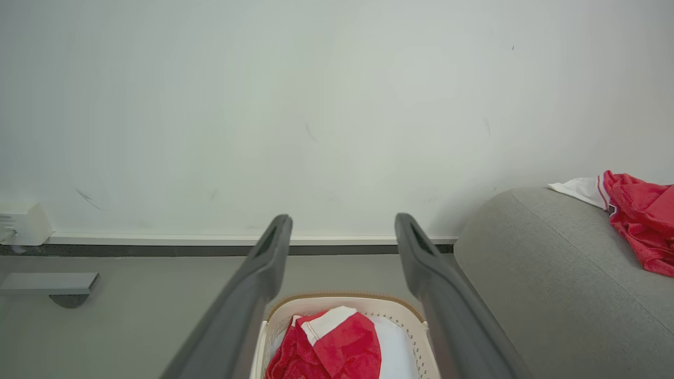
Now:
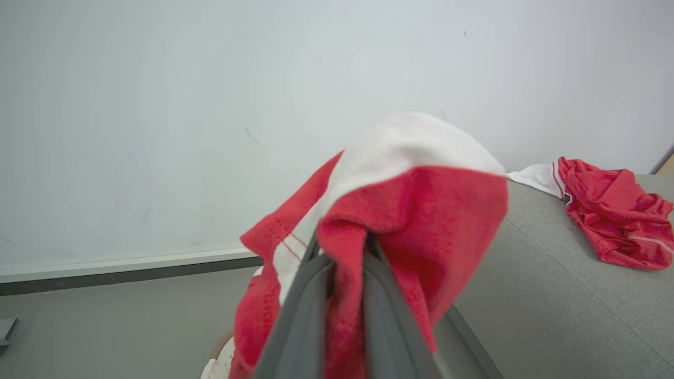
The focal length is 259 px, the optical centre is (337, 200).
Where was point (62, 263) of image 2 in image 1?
[137, 233]
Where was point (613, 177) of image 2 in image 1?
[660, 190]
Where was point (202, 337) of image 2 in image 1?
hidden
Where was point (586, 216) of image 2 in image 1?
[631, 225]
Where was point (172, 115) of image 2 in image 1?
[247, 110]
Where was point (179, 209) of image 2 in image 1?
[240, 194]
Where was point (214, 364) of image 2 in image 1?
[265, 325]
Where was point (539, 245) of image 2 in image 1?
[580, 251]
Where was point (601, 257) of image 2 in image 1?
[644, 265]
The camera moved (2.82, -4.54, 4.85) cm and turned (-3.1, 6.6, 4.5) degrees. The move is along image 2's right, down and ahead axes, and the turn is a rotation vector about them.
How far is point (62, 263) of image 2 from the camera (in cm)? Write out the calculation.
Same point in image 1: (137, 233)
Lens distortion: too large to triangulate
Estimated depth ≈ 51.7 cm
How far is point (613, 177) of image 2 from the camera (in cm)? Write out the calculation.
Same point in image 1: (660, 190)
Lens distortion: too large to triangulate
Estimated depth ≈ 46.5 cm
